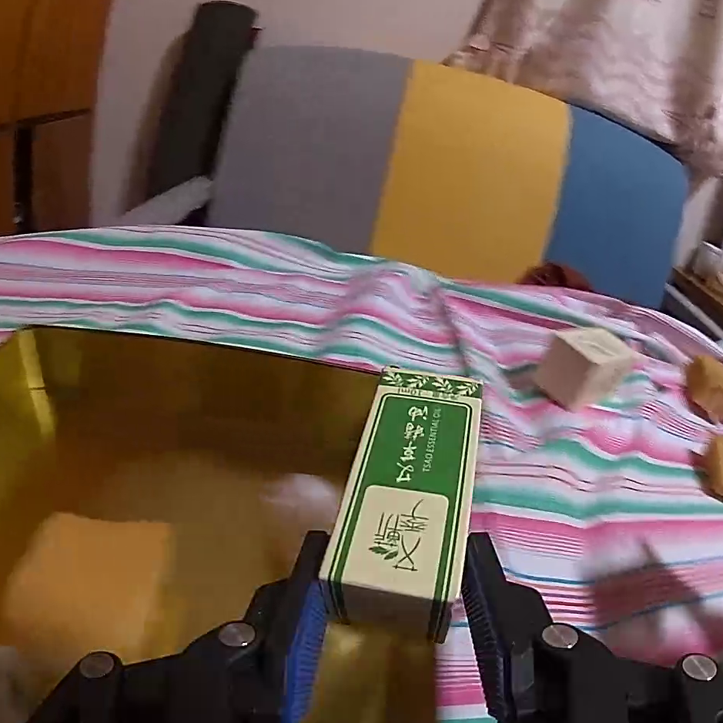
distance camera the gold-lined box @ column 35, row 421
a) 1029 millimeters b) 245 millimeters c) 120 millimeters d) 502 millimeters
b

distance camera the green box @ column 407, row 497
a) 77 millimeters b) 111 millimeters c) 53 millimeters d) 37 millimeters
b

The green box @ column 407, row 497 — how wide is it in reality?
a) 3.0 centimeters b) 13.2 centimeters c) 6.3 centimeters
a

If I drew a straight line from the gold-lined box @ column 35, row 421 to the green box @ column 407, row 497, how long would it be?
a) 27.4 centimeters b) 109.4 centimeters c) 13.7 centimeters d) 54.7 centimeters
a

